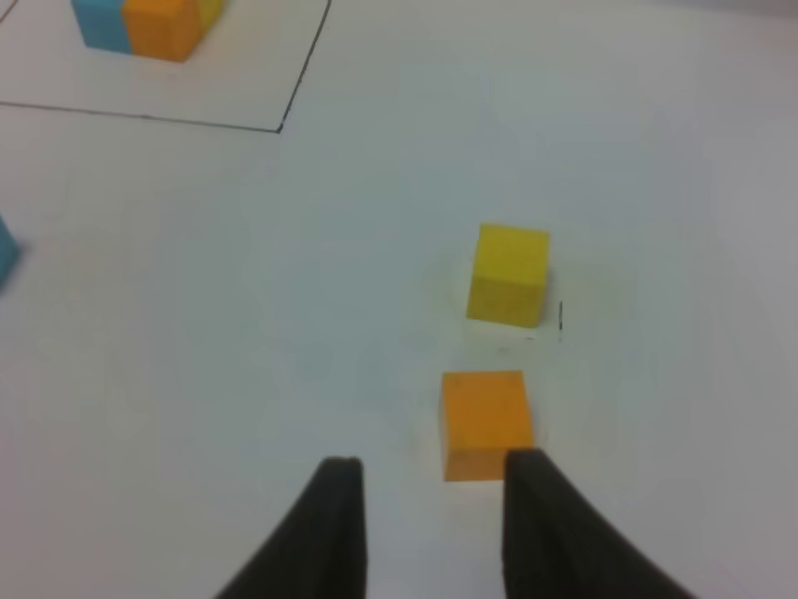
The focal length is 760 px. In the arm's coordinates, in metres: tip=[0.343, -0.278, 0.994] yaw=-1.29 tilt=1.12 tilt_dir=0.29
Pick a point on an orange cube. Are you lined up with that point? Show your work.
Orange cube: pixel (488, 422)
Spot straight below the gripper: below the image
Offset right in the image ≈ 0.043 m
Offset up in the image ≈ 0.136 m
Image right, in the arm's axes = (cos(yaw), sin(yaw)) = (cos(-1.29), sin(-1.29)) = (0.277, -0.961)
Image up, in the arm's axes = (-sin(yaw), cos(yaw)) = (0.961, 0.277)
Move = offset right * image right + offset up * image up = 0.043 * (0.277, -0.961) + 0.136 * (0.961, 0.277) = (0.143, -0.004) m
New position = tip + move = (0.343, -0.278) + (0.143, -0.004) = (0.486, -0.282) m
Length of the move = sqrt(0.143^2 + (-0.004)^2) = 0.143 m
Lined up (within 0.02 m)? 0.143 >= 0.02, so no
